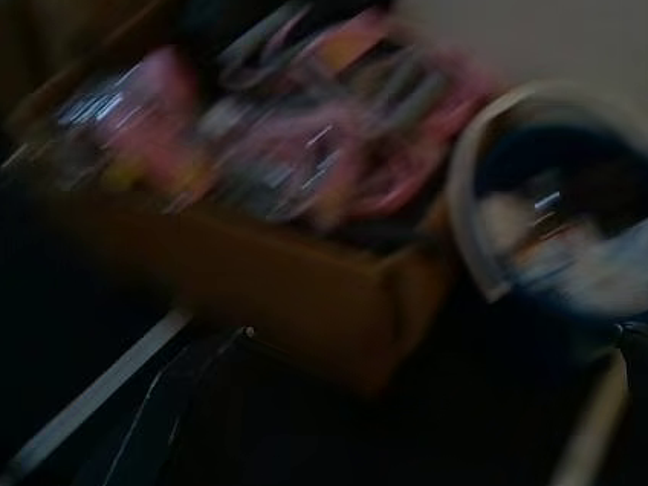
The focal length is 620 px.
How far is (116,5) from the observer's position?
104.1 centimetres

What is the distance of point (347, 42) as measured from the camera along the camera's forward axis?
28.63 inches

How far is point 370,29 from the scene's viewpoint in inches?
29.51

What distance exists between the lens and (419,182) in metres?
0.706

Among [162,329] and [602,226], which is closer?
[602,226]

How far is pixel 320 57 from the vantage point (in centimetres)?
71.7

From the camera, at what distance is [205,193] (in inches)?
27.78

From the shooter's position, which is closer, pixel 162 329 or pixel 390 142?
pixel 390 142

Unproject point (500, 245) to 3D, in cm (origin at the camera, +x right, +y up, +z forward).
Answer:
(21.6, -0.3, 74.4)

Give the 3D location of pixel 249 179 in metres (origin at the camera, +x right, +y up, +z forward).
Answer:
(-0.080, 0.069, 0.695)

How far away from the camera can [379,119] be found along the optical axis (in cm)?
69.8

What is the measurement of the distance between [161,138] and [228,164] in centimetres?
7.5

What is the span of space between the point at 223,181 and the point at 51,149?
184 mm

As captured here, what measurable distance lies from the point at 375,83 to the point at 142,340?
0.517 metres

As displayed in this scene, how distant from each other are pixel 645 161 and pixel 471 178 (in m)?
0.232

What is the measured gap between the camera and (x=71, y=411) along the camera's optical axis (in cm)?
89.3

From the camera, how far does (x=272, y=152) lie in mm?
706

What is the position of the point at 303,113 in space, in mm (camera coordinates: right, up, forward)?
(-22, 145, 710)

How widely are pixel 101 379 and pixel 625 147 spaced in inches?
30.68
